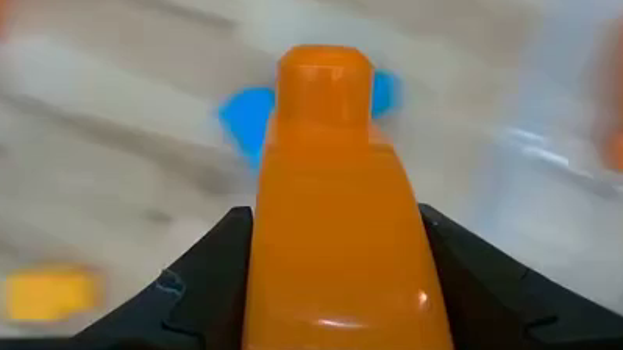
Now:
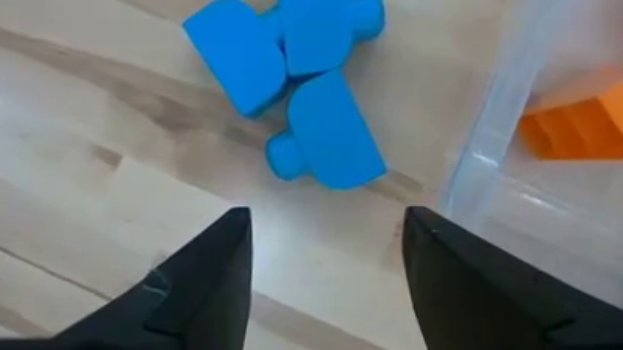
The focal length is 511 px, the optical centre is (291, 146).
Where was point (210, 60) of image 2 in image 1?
[243, 143]
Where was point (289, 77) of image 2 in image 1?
hidden
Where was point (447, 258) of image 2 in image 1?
on the gripper
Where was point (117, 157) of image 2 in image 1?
[168, 219]
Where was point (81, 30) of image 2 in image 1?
[129, 110]
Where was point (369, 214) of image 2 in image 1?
hidden
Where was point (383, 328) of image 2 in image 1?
out of view
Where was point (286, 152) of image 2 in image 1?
hidden
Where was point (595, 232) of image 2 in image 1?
[594, 274]
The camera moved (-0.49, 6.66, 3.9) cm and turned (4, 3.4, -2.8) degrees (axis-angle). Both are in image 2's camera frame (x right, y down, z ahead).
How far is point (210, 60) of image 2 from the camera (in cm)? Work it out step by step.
Same point in image 1: (243, 143)
Lens distortion: small
Corrected for the turn = (243, 143) rotated by (-4, -3.4, 2.8) degrees = (211, 176)
Disparity in y = 176 - 60 = 116 px
Pixels from centre = 176 - 146 = 30 px
Depth = (focal length × move down - pixels from centre × move ahead) / disparity = (511 × 6.66 - 30 × 3.9) / 116 = (3403.26 - 117) / 116 = 3286.26 / 116 = 28.3 cm
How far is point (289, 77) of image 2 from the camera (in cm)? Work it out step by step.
Same point in image 1: hidden, so can't triangulate
Depth ≈ 28.5 cm
